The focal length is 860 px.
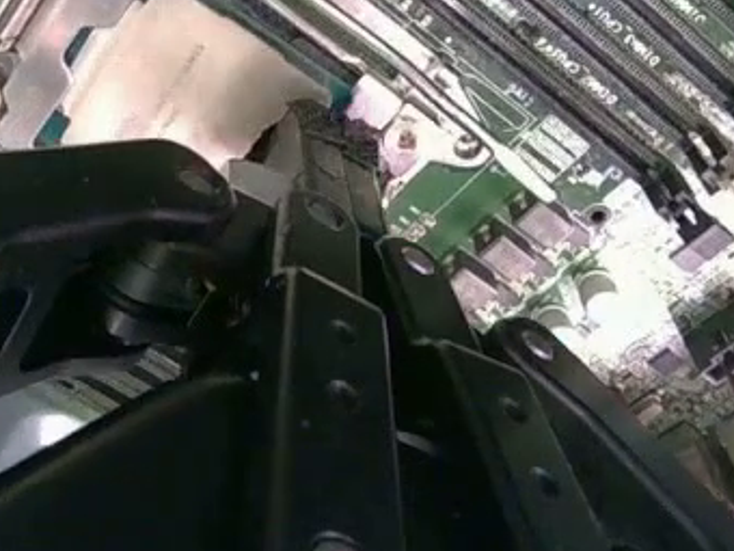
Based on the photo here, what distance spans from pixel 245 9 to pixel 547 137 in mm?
64

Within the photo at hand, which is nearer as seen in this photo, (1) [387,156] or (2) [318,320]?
(2) [318,320]

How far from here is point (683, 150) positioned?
167 mm

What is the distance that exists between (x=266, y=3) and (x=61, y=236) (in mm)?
77

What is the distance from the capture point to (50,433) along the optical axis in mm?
207

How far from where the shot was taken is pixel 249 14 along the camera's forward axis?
0.148 meters

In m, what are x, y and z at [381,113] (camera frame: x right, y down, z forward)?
(0.002, -0.030, 0.160)

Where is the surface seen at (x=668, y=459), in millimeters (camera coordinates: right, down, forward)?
(36, 22, 111)

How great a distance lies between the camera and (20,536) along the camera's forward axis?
6.0cm

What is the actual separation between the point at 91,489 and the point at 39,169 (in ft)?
0.133

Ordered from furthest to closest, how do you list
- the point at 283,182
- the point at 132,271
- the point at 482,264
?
1. the point at 482,264
2. the point at 283,182
3. the point at 132,271

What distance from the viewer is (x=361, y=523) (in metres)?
0.071

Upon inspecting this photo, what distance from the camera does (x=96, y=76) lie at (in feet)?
0.499

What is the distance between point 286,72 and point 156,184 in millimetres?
59

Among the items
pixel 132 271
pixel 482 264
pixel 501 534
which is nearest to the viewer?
pixel 501 534

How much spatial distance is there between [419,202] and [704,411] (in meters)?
0.089

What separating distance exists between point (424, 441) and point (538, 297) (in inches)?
4.06

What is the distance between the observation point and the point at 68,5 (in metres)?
0.145

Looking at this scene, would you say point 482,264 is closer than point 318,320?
No

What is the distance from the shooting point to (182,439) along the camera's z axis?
76 millimetres

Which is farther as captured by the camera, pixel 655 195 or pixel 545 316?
pixel 545 316

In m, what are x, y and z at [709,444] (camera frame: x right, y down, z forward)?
(0.078, 0.038, 0.213)

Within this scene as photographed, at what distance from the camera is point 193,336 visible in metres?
0.110
